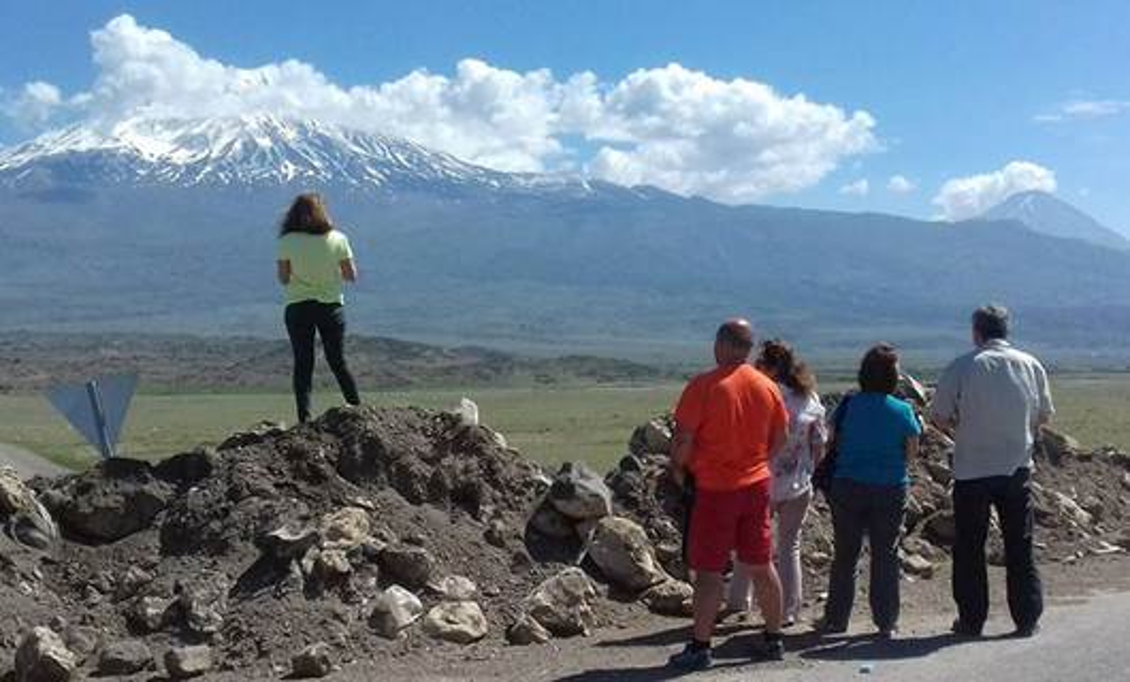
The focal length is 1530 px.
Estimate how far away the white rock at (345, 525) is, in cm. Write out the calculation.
Endpoints: (318, 528), (371, 528)
True size ≈ 32.7 cm
Size in the image = 371 - 318 = 53 px
Distance from the camera = focal length × true size / size in the image = 1530 × 32.7 / 53 = 944.0 cm
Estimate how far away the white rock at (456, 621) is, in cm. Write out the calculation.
Endpoints: (423, 621), (488, 621)
True size ≈ 38.6 cm
Size in the image = 488 - 423 = 65 px
Distance from the camera = focal length × true size / size in the image = 1530 × 38.6 / 65 = 908.6 cm
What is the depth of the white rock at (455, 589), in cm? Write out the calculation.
Endpoints: (432, 587), (478, 589)
True size ≈ 28.9 cm
Size in the image = √((478 - 432)² + (589 - 587)²) = 46 px
Distance from the camera = focal length × true size / size in the image = 1530 × 28.9 / 46 = 961.2 cm
